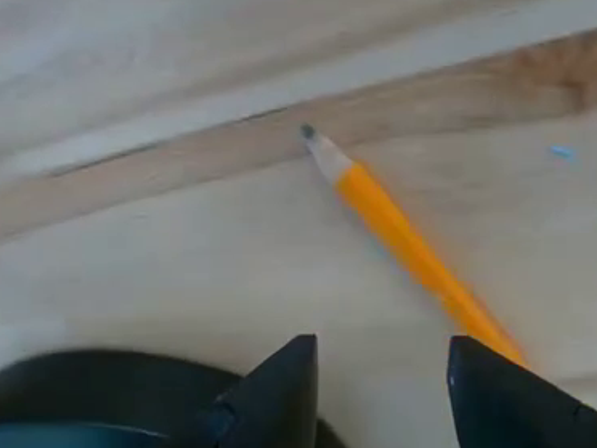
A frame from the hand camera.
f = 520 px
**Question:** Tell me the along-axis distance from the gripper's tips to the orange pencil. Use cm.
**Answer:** 1.3 cm

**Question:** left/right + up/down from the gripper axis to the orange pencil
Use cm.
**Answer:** left by 1.0 cm, up by 3.8 cm

